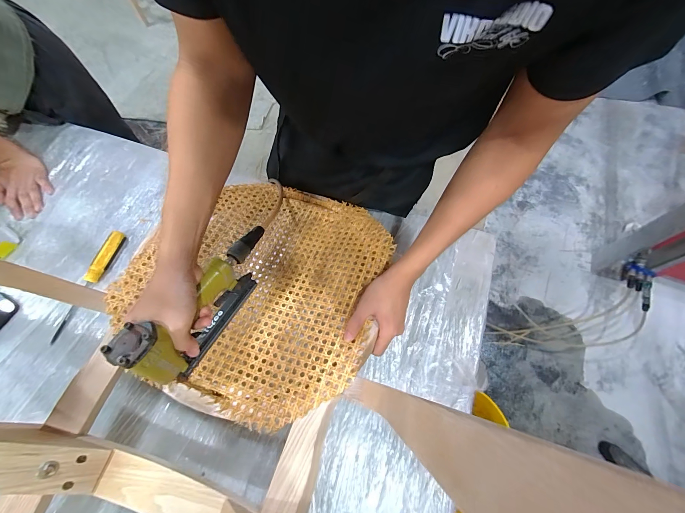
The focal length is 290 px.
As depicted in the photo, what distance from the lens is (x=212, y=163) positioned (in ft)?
1.200

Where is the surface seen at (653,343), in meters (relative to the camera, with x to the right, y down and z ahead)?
(1.308, 0.365, 1.225)

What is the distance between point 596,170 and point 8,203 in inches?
94.87

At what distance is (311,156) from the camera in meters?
0.510

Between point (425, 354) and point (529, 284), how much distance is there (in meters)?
1.098

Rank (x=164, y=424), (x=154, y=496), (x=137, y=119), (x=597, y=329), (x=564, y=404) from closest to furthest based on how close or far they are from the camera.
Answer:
(x=154, y=496)
(x=164, y=424)
(x=564, y=404)
(x=597, y=329)
(x=137, y=119)

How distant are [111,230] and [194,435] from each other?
48.0 centimetres

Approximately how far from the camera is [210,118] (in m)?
0.348

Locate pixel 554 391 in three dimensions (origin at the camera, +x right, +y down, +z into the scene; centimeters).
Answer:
(84.7, 54.2, 116.5)

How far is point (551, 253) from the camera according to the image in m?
1.405

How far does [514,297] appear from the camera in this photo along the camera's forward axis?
132.8 cm

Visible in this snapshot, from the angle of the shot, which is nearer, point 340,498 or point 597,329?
point 340,498

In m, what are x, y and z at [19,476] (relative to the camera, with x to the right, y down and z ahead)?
(-0.387, 0.264, 0.349)

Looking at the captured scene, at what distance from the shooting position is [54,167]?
72.2 centimetres

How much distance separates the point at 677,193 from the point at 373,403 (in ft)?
6.458

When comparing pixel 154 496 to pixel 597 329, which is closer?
pixel 154 496

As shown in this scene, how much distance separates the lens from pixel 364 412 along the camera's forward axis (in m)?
0.488

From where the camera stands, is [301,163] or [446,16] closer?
[446,16]

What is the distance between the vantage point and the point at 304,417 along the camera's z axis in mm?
400

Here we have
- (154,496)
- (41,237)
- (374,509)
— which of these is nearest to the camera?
(154,496)

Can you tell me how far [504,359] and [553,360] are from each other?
195 mm

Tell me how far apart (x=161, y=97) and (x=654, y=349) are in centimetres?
304.2

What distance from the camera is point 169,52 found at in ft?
7.170
